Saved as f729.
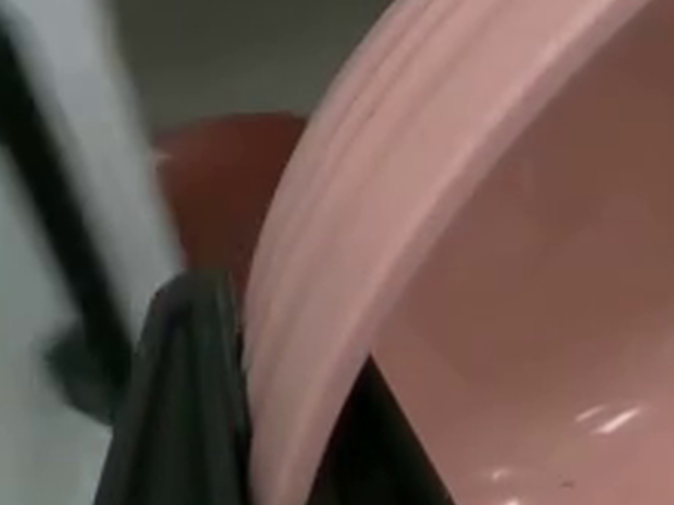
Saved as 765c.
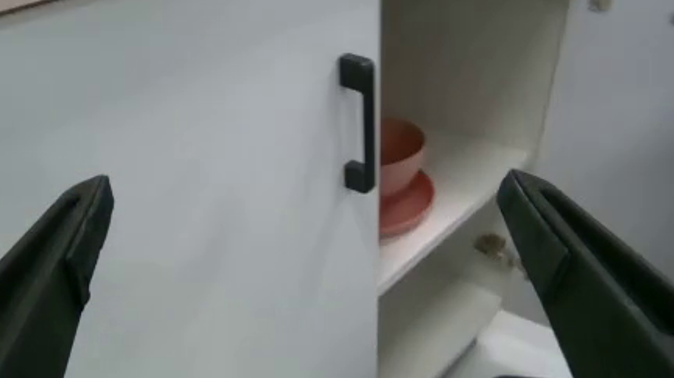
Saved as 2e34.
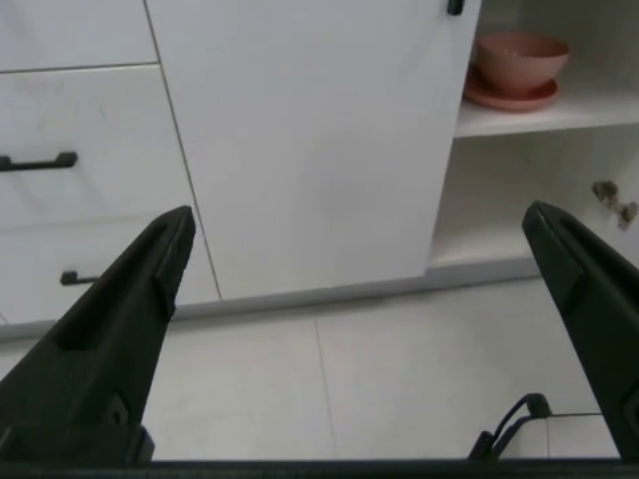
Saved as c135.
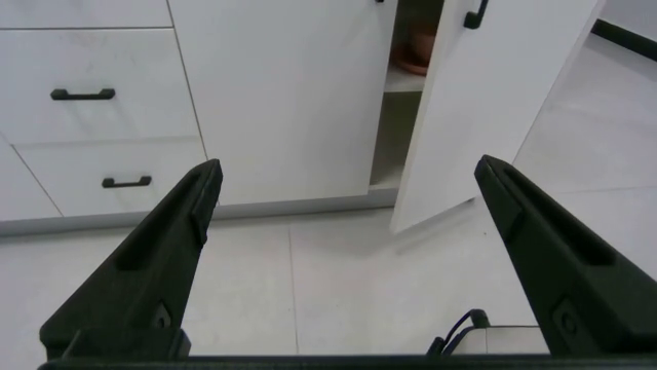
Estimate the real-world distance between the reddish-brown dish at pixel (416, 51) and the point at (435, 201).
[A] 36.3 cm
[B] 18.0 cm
A
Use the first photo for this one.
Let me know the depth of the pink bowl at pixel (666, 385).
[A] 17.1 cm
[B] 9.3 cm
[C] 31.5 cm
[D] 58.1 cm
A
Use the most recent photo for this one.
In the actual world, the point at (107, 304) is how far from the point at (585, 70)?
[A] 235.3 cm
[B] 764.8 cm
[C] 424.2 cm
A
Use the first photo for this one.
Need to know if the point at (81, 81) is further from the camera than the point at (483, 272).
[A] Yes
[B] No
A
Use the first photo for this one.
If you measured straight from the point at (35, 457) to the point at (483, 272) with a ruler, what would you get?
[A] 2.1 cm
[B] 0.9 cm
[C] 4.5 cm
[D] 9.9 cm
D
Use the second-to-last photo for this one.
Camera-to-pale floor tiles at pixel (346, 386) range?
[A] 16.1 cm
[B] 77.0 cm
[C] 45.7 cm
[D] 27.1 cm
B
